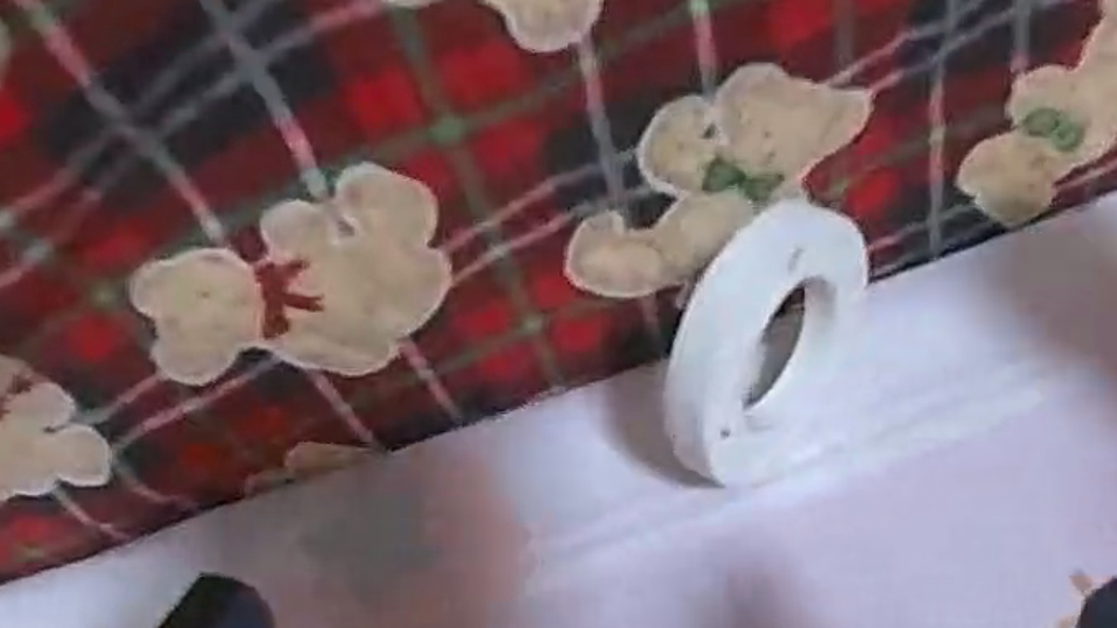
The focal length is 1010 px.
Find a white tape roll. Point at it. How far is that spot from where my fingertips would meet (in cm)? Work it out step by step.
Where the fingertips would meet: at (668, 568), depth ≈ 13.1 cm
White tape roll: at (795, 245), depth ≈ 20.6 cm
Forward = object depth − fingertip depth = 20.6 − 13.1 = 7.5 cm
Right of the fingertips ≈ 2.6 cm
Down from the fingertips ≈ -4.7 cm
Straight-line distance = √(forward² + right² + down²) = √(7.5² + 2.6² + (-4.7)²) = 9.2 cm
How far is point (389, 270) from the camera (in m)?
0.211
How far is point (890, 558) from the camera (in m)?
0.214
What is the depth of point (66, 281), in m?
0.175
